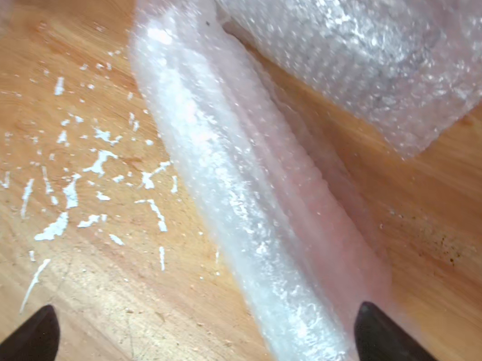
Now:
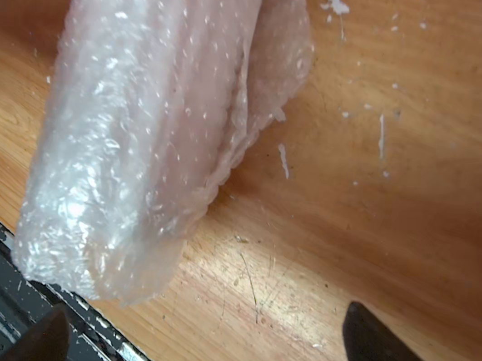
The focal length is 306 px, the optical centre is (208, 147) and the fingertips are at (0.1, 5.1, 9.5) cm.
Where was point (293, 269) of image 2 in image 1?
[159, 333]
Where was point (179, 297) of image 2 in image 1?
[78, 353]
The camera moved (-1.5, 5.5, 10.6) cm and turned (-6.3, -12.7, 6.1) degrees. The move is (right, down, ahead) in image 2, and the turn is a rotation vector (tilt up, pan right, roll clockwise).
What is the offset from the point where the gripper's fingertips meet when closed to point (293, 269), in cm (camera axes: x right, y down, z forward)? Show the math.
In image 1: (159, 333)
Lens distortion: small
With the camera's turn undone = (159, 333) rotated by (6.3, 12.7, -6.1) degrees = (245, 289)
Parallax in x = 245 - 293 = -48 px
Pixels from centre = 245 - 208 = 37 px
Depth = (focal length * move right - pixels from centre * move ahead) / parallax = (306 * (-1.5) - 37 * 10.6) / (-48) = (-459 - 392.2) / (-48) = -851.2 / (-48) = 17.7 cm
Right of the camera ≈ 4.9 cm
Down from the camera ≈ 6.6 cm
From the fingertips = (right, down, depth) - fingertips = (4.9, 6.6, 17.7) - (0.1, 5.1, 9.5) = (4.8, 1.5, 8.2) cm
Between the fingers? no
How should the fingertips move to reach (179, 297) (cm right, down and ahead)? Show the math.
In image 1: (78, 353)
Lens distortion: small
With the camera's turn undone = (78, 353) rotated by (6.3, 12.7, -6.1) degrees = (176, 305)
Parallax in y = 305 - 297 = 8 px, too small to triangulate
Depth ≈ 19.5 cm
Right of the camera ≈ -1.8 cm
Down from the camera ≈ 9.0 cm
From the fingertips = (right, down, depth) - fingertips = (-1.8, 9.0, 19.5) - (0.1, 5.1, 9.5) = (-1.9, 3.9, 10.0) cm
Between the fingers? no
